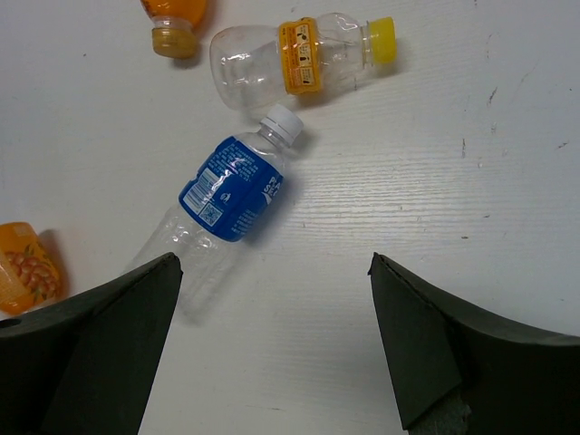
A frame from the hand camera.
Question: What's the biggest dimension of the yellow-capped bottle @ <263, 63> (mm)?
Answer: About 145 mm

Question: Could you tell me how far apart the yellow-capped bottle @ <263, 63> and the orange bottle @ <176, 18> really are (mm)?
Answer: About 114 mm

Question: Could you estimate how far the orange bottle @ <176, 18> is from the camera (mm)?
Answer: About 331 mm

